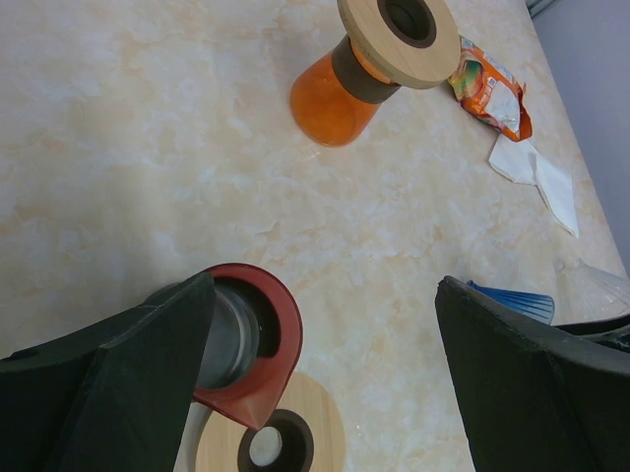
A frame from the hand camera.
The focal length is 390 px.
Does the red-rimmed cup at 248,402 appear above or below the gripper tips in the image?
below
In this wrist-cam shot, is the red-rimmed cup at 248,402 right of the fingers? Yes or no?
no
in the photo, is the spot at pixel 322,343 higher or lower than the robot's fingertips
lower
